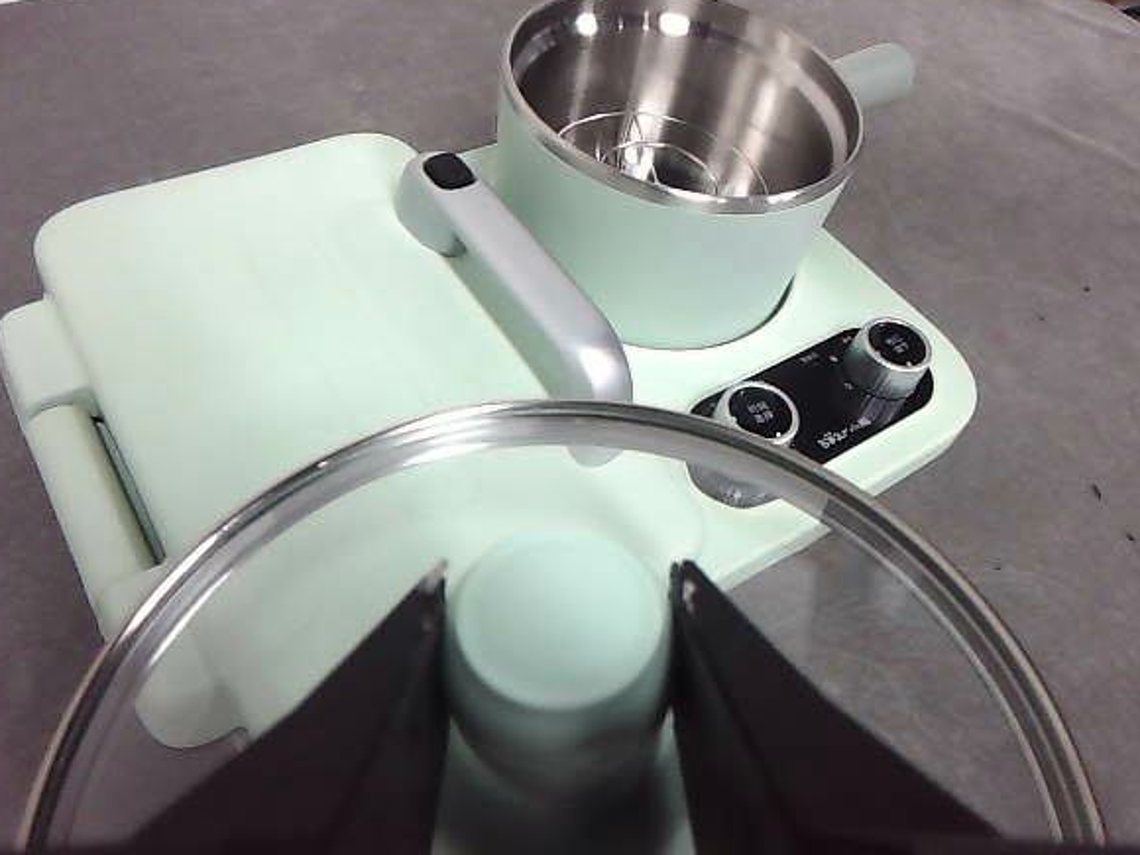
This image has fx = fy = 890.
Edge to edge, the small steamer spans 14.2 cm.
